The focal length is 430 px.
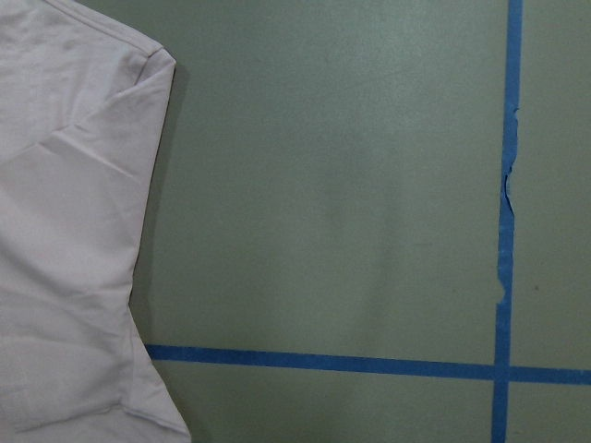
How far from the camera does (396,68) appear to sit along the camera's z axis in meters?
0.29

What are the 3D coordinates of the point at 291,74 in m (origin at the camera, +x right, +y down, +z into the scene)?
(-0.004, -0.100, 0.293)

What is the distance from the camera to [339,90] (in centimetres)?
29.2

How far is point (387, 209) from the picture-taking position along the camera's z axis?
286 mm

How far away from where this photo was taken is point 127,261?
0.28 m

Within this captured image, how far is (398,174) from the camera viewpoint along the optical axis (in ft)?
0.94

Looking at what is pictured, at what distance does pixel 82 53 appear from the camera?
0.30 metres

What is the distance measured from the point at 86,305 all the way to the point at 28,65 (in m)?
0.17

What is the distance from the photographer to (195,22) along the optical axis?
29.6cm

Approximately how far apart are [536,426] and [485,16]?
0.909ft

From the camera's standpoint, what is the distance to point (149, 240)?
0.29 m

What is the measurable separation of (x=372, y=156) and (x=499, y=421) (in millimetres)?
192

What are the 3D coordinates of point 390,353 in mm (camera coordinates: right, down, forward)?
(61, 87, 279)

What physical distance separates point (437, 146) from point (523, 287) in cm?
10.9

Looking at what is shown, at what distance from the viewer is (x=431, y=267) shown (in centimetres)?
28.3

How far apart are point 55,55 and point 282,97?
16.0 cm

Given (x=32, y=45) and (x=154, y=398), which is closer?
(x=154, y=398)

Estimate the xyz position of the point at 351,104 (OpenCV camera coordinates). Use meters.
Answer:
(0.037, -0.079, 0.291)

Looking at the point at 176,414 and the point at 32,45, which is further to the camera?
the point at 32,45

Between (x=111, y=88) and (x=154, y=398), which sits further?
(x=111, y=88)

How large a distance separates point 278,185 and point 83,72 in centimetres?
15.7
